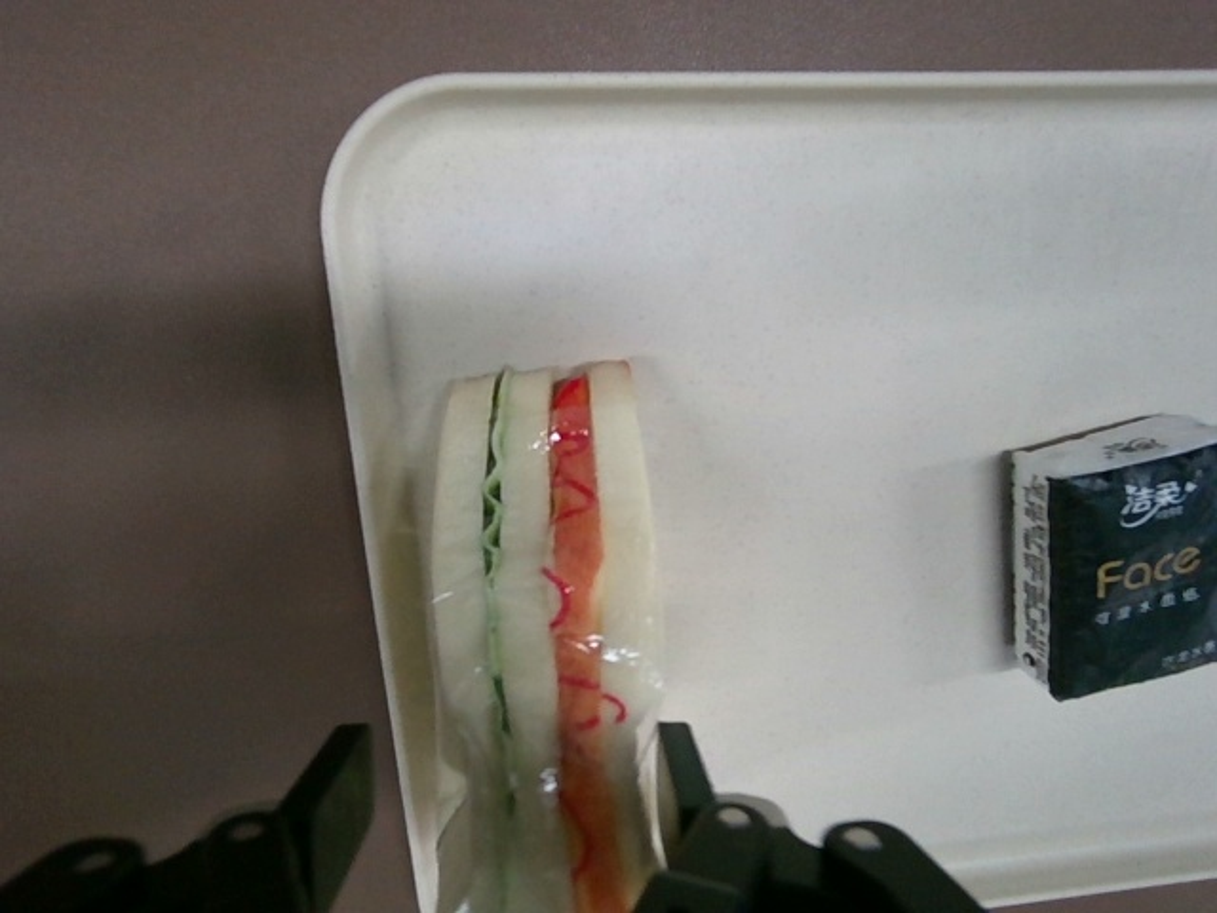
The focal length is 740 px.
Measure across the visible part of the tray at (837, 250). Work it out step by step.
True size ≈ 22.0 cm
Opposite edges: (768, 75), (772, 800)
Apparent size = sqrt((772 - 768)^2 + (800 - 75)^2) = 725 px
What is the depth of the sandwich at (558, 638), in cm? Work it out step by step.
True size ≈ 4.7 cm
Opposite edges: (430, 645), (661, 634)
Apparent size = sqrt((661 - 430)^2 + (645 - 634)^2) = 231 px
Distance = focal length * true size / apparent size = 740 * 4.7 / 231 = 15.1 cm
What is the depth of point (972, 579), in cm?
23.2
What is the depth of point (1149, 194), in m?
0.202
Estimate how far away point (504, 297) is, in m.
0.191
